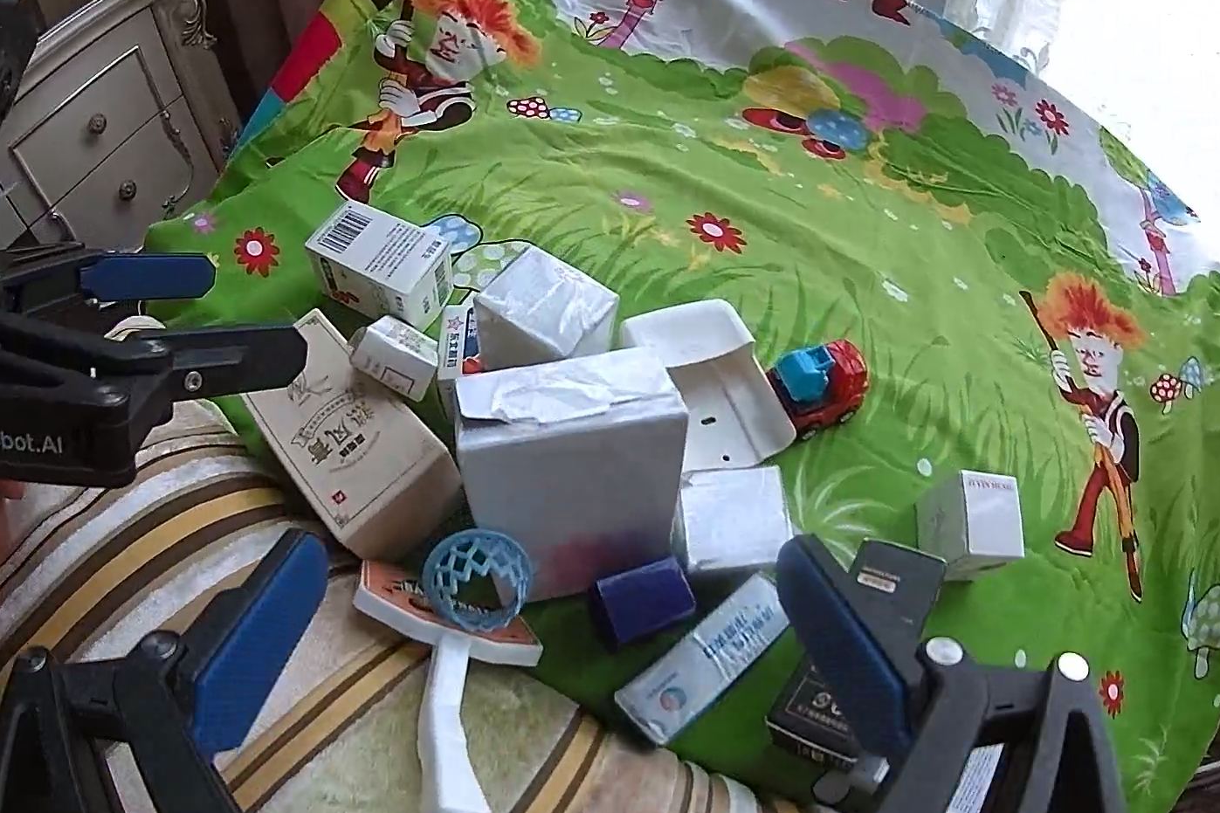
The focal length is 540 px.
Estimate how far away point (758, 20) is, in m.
0.41
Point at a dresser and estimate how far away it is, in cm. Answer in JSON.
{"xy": [119, 129], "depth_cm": 46.5}
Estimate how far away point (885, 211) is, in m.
0.35
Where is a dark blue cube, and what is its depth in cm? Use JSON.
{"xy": [638, 602], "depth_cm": 15.8}
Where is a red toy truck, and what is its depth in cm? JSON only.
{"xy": [823, 382], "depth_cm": 22.4}
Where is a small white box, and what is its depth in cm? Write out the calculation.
Position in the image: (541, 311)
Edge pixels: (476, 313), (615, 293)
Span in pixels = sqrt((615 - 476)**2 + (313 - 293)**2) = 140 px
True span ~ 4.8 cm
Distance = focal length * true span / span in pixels = 540 * 4.8 / 140 = 18.5 cm
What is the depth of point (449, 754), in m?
0.11
